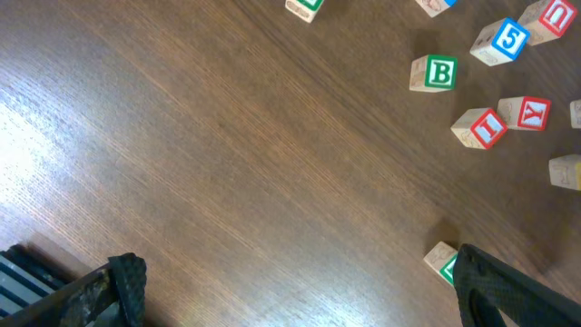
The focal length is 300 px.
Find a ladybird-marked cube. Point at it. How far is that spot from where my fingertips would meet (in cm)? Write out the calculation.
Where the fingertips would meet: pixel (288, 268), depth ~ 9.5 cm
Ladybird-marked cube: pixel (501, 41), depth ~ 27.8 cm
Ahead = object depth - fingertip depth = 27.8 - 9.5 = 18.3 cm
Right of the fingertips ~ 20.2 cm
Down from the fingertips ~ -15.1 cm
Total distance = sqrt(ahead**2 + right**2 + down**2) = sqrt(18.3**2 + 20.2**2 + (-15.1)**2) = 31.2 cm
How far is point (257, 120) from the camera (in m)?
0.301
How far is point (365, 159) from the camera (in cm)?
31.5
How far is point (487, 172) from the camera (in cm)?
32.8
